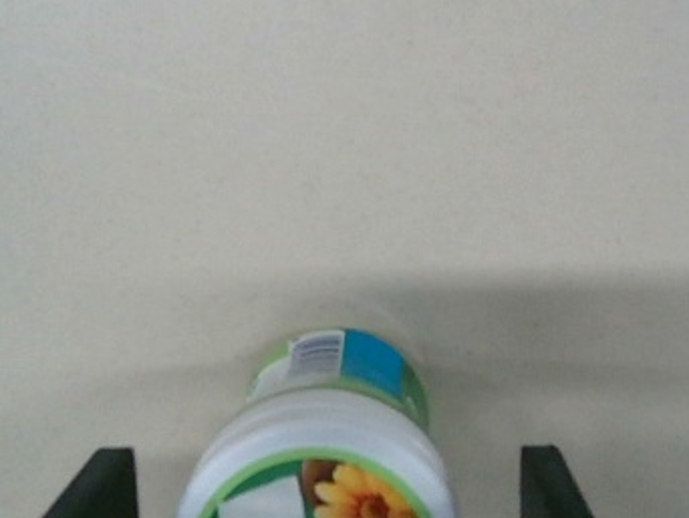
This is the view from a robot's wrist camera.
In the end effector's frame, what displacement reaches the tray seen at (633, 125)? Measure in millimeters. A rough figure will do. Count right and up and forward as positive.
(80, 65, 72)
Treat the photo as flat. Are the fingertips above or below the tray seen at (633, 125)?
below
